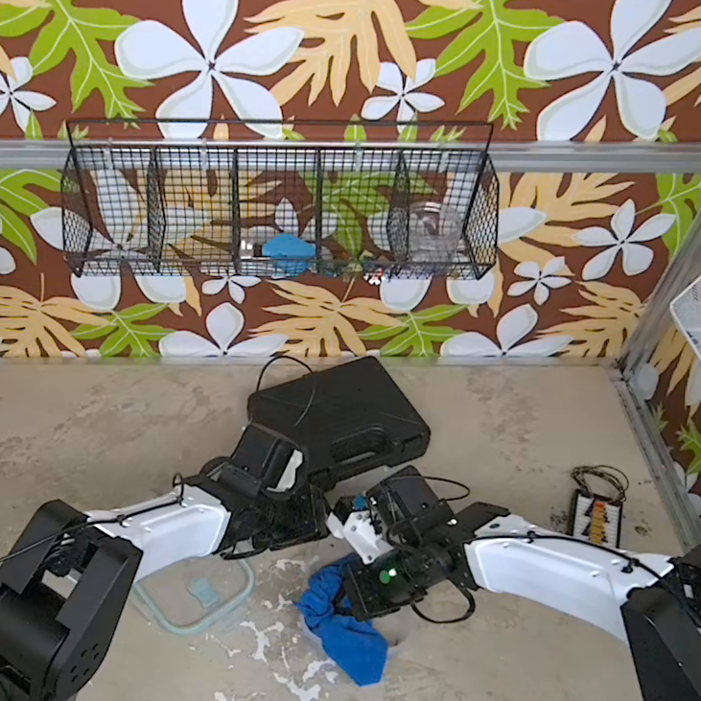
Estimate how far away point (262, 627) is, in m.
0.924
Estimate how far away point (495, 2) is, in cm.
81.3
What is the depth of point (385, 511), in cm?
77.1
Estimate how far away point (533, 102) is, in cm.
91.5
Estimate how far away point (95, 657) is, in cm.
54.3
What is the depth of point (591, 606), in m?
0.544
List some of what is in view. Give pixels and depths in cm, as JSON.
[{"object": "blue item in basket", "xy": [290, 253], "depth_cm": 95.6}]
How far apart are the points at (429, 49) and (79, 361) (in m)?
0.755
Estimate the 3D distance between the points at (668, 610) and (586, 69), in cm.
70.7
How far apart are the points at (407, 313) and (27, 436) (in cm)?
65.9
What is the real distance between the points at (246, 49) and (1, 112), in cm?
33.2
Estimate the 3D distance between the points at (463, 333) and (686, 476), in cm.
42.0
